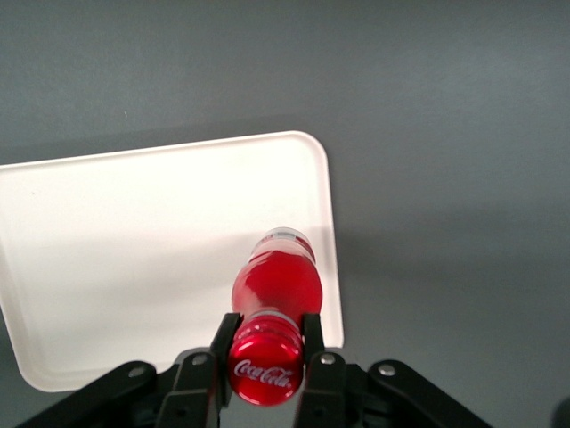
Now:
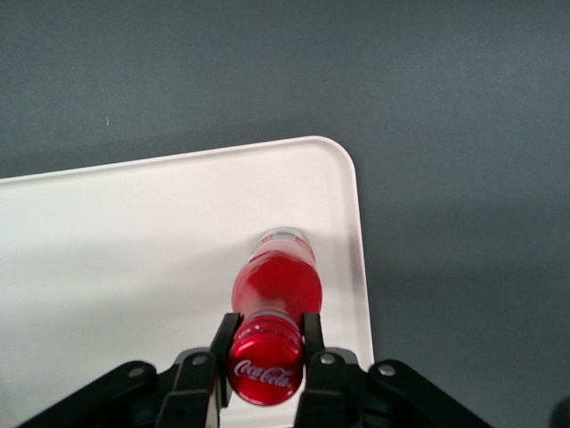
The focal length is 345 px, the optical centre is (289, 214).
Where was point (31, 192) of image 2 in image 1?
[63, 172]
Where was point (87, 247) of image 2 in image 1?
[107, 218]
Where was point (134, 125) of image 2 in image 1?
[147, 121]
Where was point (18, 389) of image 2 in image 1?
[49, 332]
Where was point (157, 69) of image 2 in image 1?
[165, 76]
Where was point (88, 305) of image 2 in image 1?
[106, 265]
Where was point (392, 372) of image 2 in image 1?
on the gripper
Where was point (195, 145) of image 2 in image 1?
[195, 138]
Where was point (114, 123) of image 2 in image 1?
[130, 119]
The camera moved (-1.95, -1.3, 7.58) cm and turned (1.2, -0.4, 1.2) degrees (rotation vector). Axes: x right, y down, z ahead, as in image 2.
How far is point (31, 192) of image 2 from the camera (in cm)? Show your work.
Match in image 1: (63, 172)
Lens distortion: small
Without the rotation = (63, 172) rotated by (-1.2, 0.4, -1.2) degrees = (66, 184)
Disparity in x = 66 - 31 = 35 px
Pixels from centre = 66 - 289 = -223 px
Depth = (focal length · move right - pixels from centre · move ahead) / disparity = (345 · (-1.95) - (-223) · 7.58) / 35 = (-672.75 - (-1690.34)) / 35 = 1017.59 / 35 = 29.1 cm
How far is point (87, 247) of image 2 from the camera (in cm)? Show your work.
Match in image 1: (107, 218)
Lens distortion: small
Without the rotation = (107, 218) rotated by (-1.2, 0.4, -1.2) degrees = (110, 229)
Disparity in x = 110 - 87 = 23 px
Pixels from centre = 110 - 289 = -179 px
Depth = (focal length · move right - pixels from centre · move ahead) / disparity = (345 · (-1.95) - (-179) · 7.58) / 23 = (-672.75 - (-1356.82)) / 23 = 684.07 / 23 = 29.7 cm
